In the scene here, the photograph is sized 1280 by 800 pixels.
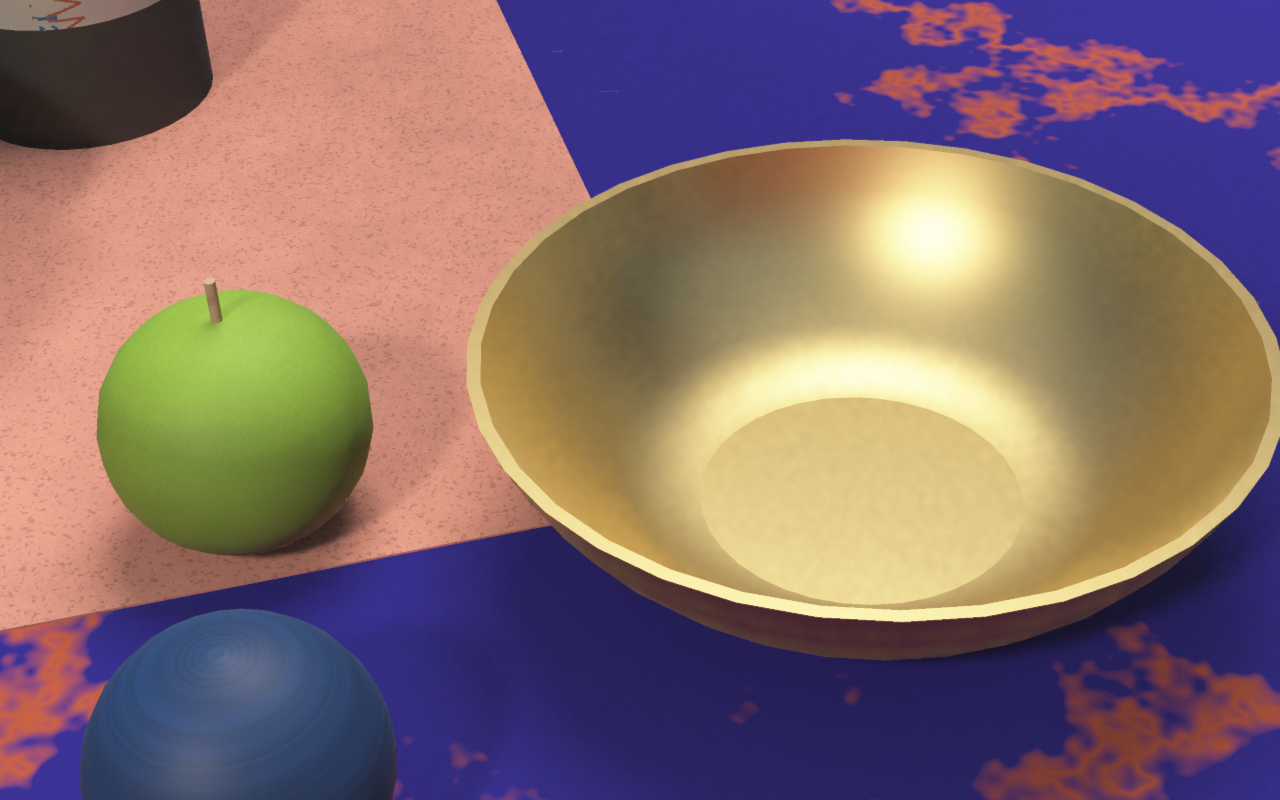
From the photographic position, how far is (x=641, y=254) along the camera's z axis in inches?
18.90

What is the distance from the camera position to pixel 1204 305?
1.454 ft

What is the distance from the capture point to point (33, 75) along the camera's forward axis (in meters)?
0.580

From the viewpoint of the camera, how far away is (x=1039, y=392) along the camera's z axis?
469 millimetres

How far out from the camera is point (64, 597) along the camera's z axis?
0.435 metres

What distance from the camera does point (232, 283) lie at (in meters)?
0.534

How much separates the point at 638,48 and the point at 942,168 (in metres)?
0.179

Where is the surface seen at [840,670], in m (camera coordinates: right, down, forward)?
(0.042, 0.057, 0.412)

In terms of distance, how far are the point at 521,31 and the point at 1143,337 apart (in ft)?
0.897

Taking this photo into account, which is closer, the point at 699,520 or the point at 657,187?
the point at 699,520

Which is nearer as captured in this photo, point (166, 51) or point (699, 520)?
point (699, 520)

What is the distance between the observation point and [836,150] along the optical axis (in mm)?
491

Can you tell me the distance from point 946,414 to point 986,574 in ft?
0.188

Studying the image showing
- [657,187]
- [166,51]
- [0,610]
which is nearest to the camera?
[0,610]

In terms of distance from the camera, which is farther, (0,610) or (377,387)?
(377,387)

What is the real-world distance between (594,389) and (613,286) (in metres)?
0.029

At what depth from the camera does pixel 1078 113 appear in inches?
23.53

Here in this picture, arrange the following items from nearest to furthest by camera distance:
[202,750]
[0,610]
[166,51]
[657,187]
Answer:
[202,750], [0,610], [657,187], [166,51]

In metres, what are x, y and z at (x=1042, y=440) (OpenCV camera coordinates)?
(0.095, 0.010, 0.462)

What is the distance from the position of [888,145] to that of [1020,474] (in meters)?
0.093

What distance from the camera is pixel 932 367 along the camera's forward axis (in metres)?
0.484

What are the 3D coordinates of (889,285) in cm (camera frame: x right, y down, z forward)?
(6.3, -2.9, 49.2)

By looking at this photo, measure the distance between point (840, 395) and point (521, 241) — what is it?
115 millimetres
